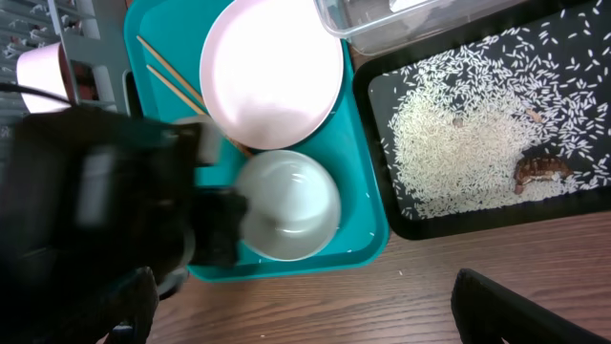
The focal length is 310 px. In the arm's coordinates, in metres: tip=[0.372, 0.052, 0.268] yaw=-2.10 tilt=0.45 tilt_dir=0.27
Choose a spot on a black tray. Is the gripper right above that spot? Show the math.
Black tray: pixel (584, 202)
Spot straight below the gripper: (382, 174)
Offset right in the picture ~ 0.181 m
Offset up in the picture ~ -0.016 m
Picture right, in the arm's axes = (cos(yaw), sin(yaw)) = (cos(-2.10), sin(-2.10)) = (-0.505, -0.863)
Picture up, in the arm's axes = (-sin(yaw), cos(yaw)) = (0.863, -0.505)
Move = offset right * picture right + offset up * picture up = 0.181 * (-0.505, -0.863) + (-0.016) * (0.863, -0.505) = (-0.105, -0.148) m
New position = tip + move = (0.372, 0.052) + (-0.105, -0.148) = (0.267, -0.096) m
Length of the move = sqrt((-0.105)**2 + (-0.148)**2) = 0.181 m
Lined up (within 0.02 m)? 0.181 >= 0.02, so no
